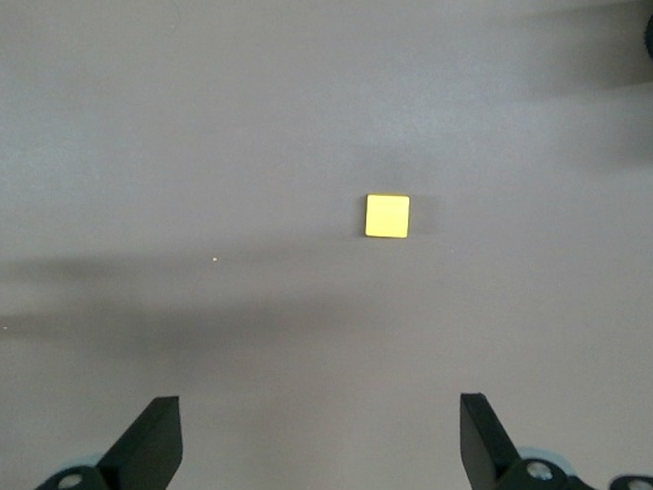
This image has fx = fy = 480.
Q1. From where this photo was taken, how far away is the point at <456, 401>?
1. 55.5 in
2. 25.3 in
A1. 2

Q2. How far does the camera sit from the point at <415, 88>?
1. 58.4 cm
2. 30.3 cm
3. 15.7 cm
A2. 1

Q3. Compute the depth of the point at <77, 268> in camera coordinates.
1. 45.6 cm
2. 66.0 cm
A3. 2

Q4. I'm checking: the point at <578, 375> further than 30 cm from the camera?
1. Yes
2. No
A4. 1

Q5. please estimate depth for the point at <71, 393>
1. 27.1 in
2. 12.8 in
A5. 1

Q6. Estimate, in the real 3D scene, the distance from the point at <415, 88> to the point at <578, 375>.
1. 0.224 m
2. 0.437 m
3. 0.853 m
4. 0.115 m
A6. 2

